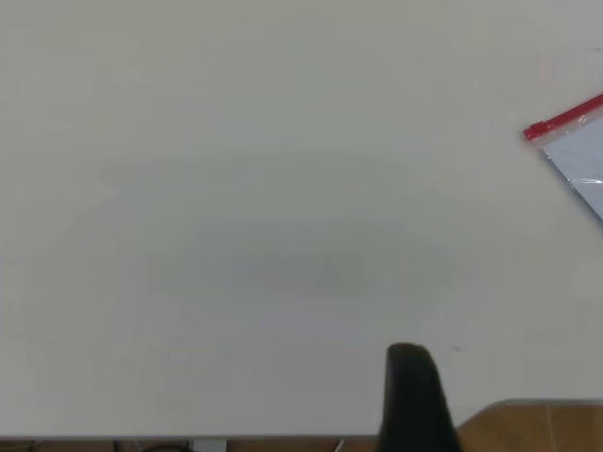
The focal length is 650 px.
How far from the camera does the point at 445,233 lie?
50.8cm

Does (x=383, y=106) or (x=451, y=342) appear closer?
(x=451, y=342)

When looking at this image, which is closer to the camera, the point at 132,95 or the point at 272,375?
the point at 272,375

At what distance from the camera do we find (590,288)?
0.485 meters

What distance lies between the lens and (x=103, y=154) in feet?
1.796

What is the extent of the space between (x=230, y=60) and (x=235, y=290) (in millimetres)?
222

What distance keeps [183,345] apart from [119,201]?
134mm

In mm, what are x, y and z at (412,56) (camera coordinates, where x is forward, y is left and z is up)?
(587, -99, 151)

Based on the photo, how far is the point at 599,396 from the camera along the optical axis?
0.450m

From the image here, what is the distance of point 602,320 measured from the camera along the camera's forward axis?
47.4cm

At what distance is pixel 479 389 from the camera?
0.454 m

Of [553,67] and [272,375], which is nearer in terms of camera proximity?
[272,375]

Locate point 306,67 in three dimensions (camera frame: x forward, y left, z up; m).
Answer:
(0.584, -0.005, 0.141)

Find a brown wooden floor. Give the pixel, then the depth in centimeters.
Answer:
[552,446], 127.9 centimeters

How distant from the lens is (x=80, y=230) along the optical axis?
51.6cm

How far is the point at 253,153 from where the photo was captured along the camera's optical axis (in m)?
0.545

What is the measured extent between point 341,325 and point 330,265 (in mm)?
49

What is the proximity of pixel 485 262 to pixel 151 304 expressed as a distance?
0.834 feet
